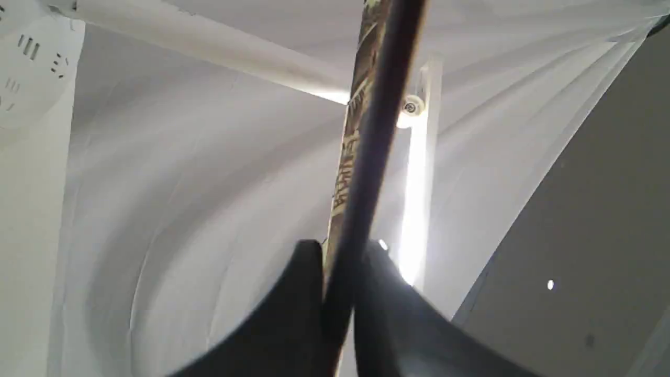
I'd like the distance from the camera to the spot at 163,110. 1.276 meters
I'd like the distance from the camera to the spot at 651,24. 1.301 meters
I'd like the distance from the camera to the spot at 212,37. 0.353 meters
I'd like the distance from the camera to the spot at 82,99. 1.244 meters
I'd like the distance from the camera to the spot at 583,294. 3.337 meters
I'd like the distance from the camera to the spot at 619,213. 3.048 meters
